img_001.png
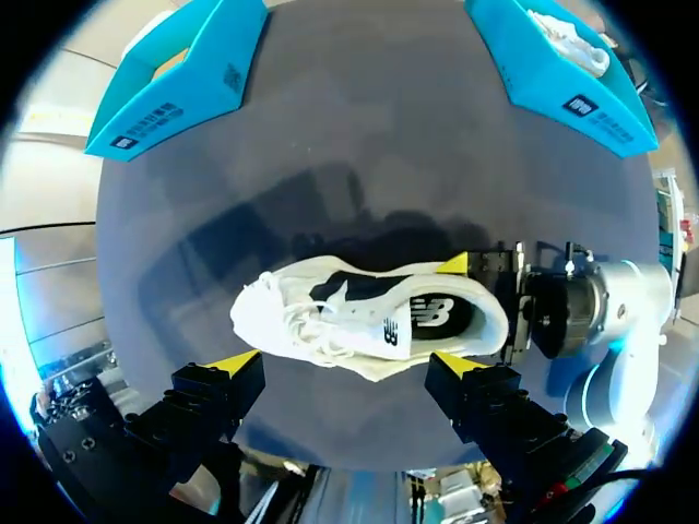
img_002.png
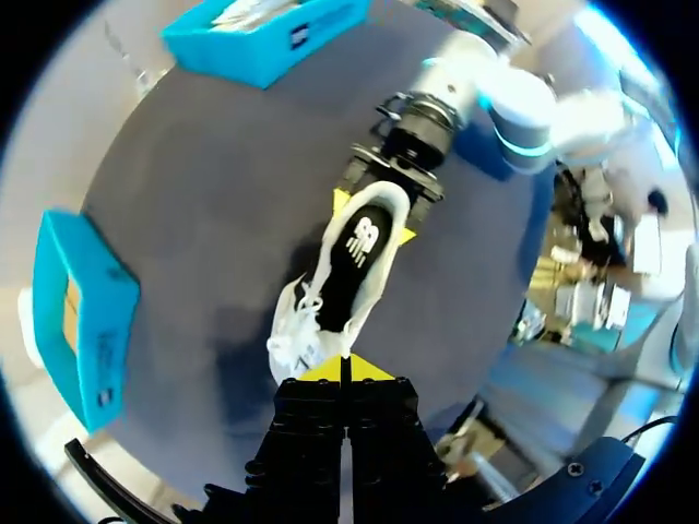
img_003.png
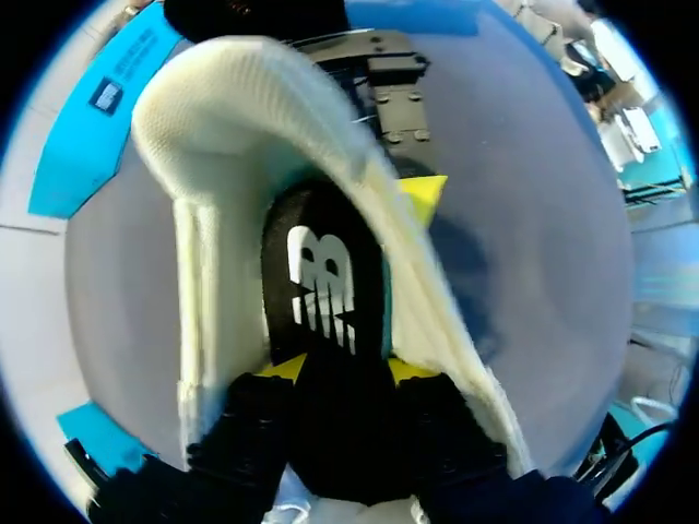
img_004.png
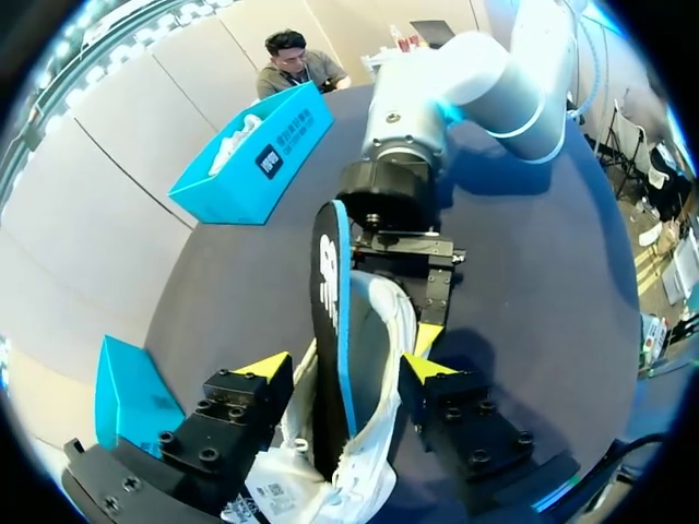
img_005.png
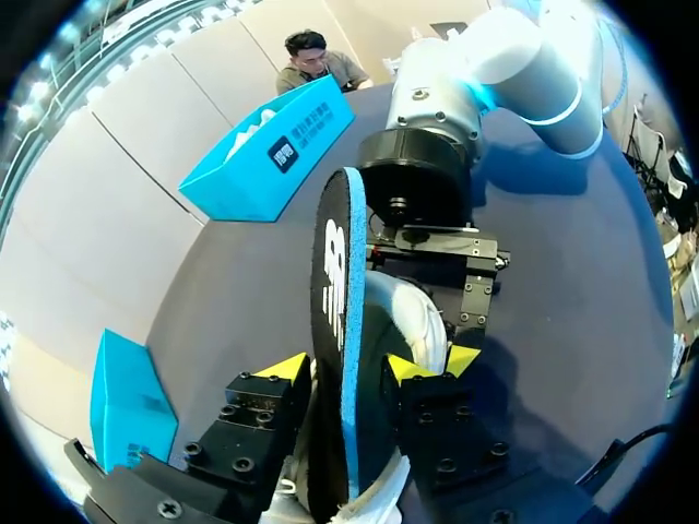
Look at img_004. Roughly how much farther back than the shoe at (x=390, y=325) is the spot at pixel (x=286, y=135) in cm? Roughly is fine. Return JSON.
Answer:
{"value_cm": 26}
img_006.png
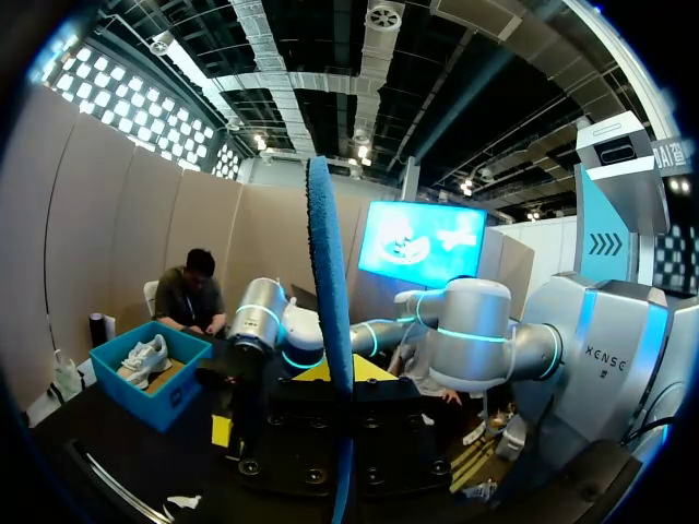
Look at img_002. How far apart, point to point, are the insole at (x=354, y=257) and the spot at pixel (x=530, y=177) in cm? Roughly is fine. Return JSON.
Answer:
{"value_cm": 47}
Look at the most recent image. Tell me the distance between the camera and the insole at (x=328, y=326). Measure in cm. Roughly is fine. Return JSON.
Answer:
{"value_cm": 7}
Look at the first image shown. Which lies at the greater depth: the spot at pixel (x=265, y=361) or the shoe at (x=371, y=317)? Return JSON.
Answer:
{"value": "spot at pixel (x=265, y=361)"}
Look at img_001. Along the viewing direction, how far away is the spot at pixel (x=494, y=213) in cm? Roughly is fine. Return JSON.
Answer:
{"value_cm": 24}
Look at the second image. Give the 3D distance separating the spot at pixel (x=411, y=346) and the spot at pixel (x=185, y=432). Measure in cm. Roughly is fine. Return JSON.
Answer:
{"value_cm": 48}
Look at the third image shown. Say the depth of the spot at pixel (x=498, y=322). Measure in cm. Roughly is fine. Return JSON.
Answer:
{"value_cm": 13}
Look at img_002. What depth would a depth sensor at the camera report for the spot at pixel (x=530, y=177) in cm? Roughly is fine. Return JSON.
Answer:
{"value_cm": 38}
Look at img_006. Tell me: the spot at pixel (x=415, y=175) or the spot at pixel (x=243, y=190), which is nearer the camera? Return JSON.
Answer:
{"value": "spot at pixel (x=243, y=190)"}
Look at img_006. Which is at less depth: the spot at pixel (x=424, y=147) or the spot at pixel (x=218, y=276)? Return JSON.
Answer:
{"value": "spot at pixel (x=218, y=276)"}
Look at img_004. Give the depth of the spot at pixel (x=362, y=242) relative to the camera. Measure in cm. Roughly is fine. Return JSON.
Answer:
{"value_cm": 23}
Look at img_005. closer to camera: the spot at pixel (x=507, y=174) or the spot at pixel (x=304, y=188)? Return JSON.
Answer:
{"value": "spot at pixel (x=507, y=174)"}
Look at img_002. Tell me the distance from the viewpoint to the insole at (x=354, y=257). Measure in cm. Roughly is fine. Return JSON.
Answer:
{"value_cm": 29}
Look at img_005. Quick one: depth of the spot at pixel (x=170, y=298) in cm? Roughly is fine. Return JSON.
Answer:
{"value_cm": 45}
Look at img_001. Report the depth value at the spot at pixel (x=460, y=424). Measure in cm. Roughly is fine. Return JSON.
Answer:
{"value_cm": 6}
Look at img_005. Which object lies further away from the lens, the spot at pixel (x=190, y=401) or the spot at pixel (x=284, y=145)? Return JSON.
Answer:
{"value": "spot at pixel (x=284, y=145)"}
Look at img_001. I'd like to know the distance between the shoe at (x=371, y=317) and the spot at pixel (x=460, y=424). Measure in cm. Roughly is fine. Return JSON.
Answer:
{"value_cm": 11}
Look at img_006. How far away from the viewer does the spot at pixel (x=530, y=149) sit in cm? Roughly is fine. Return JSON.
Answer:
{"value_cm": 340}
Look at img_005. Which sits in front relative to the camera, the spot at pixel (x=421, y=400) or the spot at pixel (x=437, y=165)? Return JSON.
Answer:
{"value": "spot at pixel (x=421, y=400)"}
